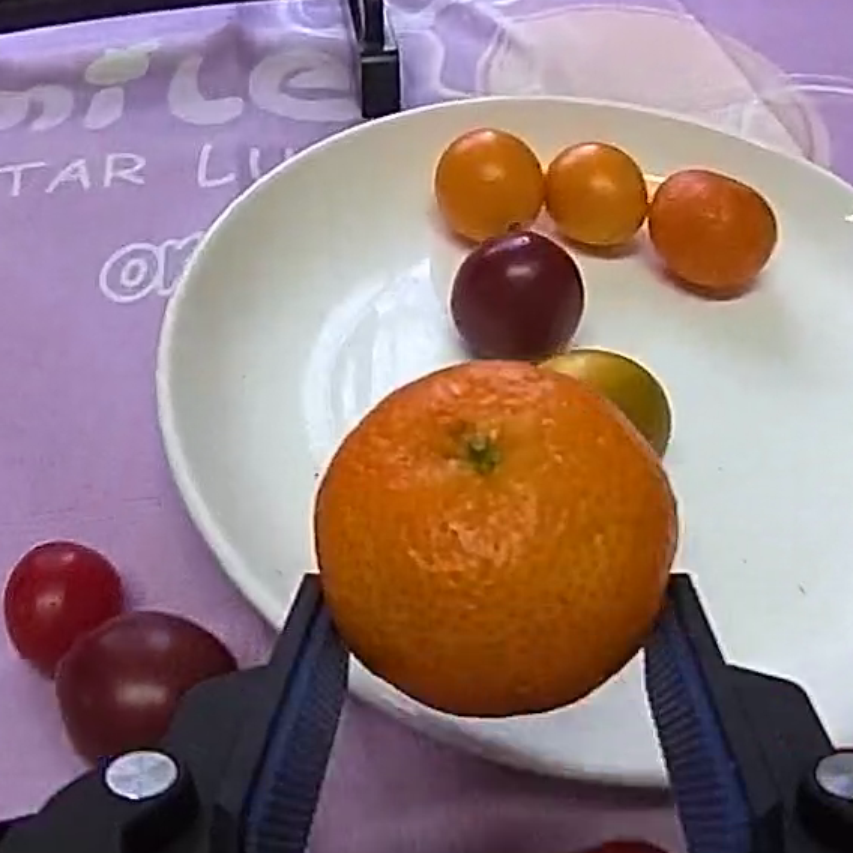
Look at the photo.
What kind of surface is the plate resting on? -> It is resting on a purple covering with pale printed lettering and shapes.
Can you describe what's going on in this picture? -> A gripper with dark jaws is holding an orange citrus fruit over a white plate. Several small round fruits in orange, dark purple and green are on the plate. A few more red and dark red ones lie off the plate on the purple surface.
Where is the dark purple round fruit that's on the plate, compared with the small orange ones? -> It is on the near side of the small orange fruits, just below the leftmost one in the view.
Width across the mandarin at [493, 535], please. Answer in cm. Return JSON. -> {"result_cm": 4.4}
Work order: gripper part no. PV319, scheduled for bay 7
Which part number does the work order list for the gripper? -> PV319
